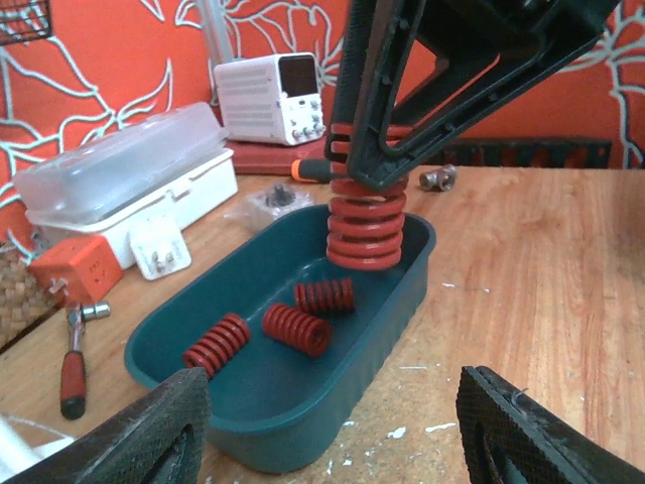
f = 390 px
Q: What's the left-right, up-down, front-back correction to get the jaws on the tray at <263, 387>, in inches? A rough figure will do.
A: 2 inches to the left, then 6 inches down, then 6 inches forward
Q: The gripper tips — how far from the white plug at <157, 244>, in inches? A rough figure will do.
A: 16 inches
Q: Lateral offset, tool tip to the smaller red spring at <229, 335>, in inches? A rough figure will do.
A: 3 inches to the left
